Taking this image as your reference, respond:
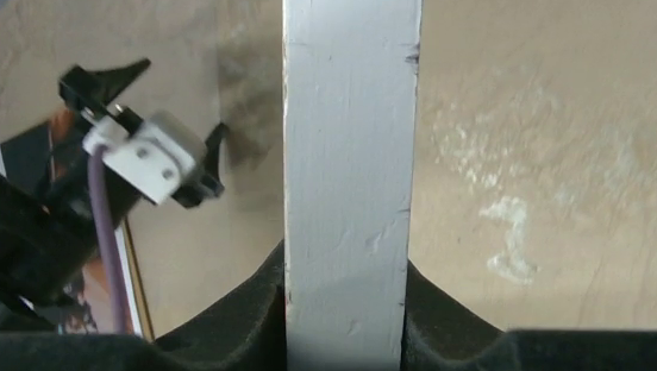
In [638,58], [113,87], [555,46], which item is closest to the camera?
[638,58]

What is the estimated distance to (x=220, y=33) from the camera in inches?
19.49

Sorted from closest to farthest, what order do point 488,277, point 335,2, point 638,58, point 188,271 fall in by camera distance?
point 335,2 → point 638,58 → point 488,277 → point 188,271

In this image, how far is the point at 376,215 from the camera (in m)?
0.084

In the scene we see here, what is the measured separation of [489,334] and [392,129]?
35mm

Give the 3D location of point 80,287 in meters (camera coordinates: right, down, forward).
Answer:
(-0.331, 0.136, 0.697)

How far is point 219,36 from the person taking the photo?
49.7 cm

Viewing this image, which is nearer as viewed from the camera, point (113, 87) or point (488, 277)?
point (488, 277)

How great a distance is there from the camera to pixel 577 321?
0.329m

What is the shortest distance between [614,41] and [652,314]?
0.544 ft

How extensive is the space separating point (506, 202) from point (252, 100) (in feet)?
0.814

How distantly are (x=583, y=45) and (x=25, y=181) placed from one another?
750 millimetres

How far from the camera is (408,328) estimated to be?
0.083m

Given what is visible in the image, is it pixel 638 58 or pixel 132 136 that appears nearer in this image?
pixel 638 58

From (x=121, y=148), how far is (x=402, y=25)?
287 millimetres

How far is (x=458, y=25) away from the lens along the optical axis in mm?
356

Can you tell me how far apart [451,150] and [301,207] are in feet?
0.989

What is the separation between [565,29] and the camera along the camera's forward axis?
315 millimetres

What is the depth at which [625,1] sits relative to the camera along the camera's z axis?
295 millimetres

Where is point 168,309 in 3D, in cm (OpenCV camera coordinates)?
(-18.1, 14.1, 59.0)

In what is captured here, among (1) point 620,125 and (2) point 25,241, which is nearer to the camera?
(1) point 620,125

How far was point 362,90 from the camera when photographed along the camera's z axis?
0.079 m

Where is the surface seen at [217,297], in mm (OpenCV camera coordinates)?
(-115, 117, 538)
